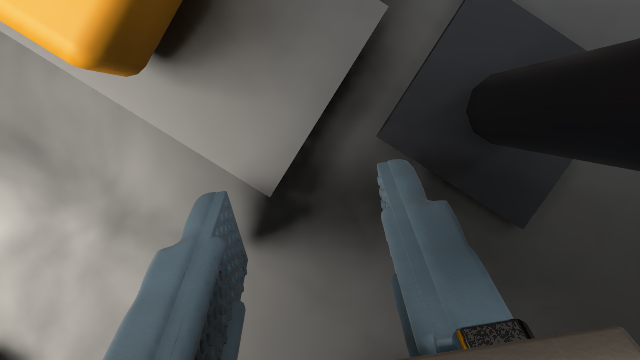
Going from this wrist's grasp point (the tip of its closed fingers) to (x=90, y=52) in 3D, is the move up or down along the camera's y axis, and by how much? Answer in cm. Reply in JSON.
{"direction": "up", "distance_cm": 4.0}

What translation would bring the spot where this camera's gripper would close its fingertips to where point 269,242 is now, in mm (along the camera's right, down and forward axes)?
(-15, 12, 16)

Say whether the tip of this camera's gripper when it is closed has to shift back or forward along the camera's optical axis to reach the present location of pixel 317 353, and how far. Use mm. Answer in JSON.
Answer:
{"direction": "forward", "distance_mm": 22}

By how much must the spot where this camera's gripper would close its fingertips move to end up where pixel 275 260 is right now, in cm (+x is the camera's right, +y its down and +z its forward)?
(-1.3, 1.8, 1.7)

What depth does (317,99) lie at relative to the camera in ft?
0.481

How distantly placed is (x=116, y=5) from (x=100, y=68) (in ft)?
0.056

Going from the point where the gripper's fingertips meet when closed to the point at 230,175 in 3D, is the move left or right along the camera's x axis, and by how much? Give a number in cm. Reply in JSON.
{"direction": "left", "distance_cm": 2.8}

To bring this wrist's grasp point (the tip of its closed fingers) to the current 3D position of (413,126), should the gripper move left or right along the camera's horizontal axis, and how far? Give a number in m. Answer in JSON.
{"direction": "right", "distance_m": 0.035}

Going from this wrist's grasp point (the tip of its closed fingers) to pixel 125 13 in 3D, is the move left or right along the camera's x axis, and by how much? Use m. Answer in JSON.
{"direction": "left", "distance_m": 0.042}

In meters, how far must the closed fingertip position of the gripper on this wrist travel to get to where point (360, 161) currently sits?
0.027

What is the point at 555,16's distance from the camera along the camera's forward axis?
0.512ft

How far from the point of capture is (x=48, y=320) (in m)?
0.175

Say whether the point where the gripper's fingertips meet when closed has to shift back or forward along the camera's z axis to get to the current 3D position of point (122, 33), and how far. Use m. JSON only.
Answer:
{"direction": "back", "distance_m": 0.042}

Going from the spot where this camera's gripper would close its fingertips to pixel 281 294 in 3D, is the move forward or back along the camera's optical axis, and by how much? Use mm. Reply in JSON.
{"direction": "forward", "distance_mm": 19}

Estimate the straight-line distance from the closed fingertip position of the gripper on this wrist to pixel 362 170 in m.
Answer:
0.026

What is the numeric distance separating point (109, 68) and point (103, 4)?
0.018 metres

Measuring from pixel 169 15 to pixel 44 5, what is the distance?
33mm

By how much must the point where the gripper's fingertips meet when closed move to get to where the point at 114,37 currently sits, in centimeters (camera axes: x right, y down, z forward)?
(-4.5, -4.4, -4.4)

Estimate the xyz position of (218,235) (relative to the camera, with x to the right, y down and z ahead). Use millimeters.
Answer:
(-28, 15, 129)

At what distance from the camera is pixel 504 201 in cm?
16.0
